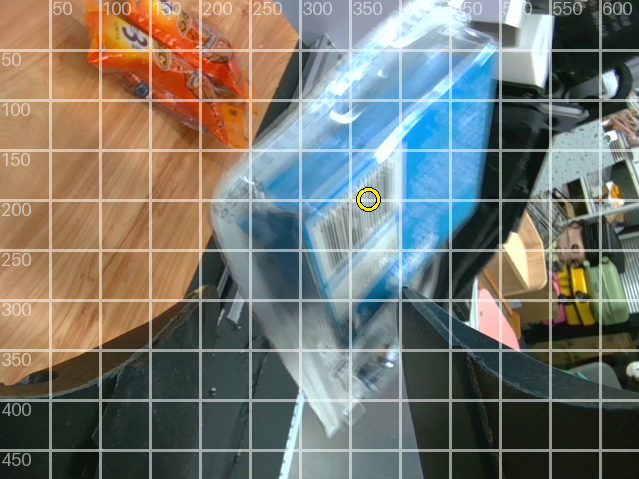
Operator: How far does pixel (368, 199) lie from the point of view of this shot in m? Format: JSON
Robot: {"estimate_m": 0.117}
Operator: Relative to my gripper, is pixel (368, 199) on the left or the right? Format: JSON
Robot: {"estimate": "right"}
